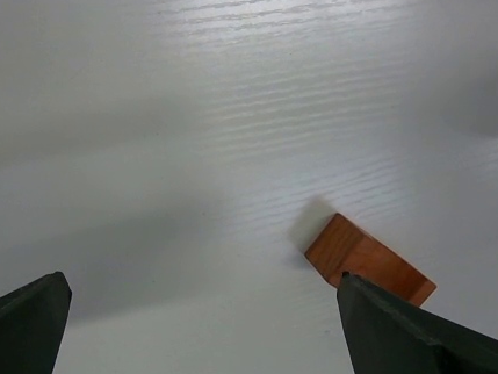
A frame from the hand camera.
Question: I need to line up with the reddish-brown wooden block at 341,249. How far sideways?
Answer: Right: 6.6 centimetres.

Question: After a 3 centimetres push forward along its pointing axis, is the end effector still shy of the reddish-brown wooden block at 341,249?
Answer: Yep.

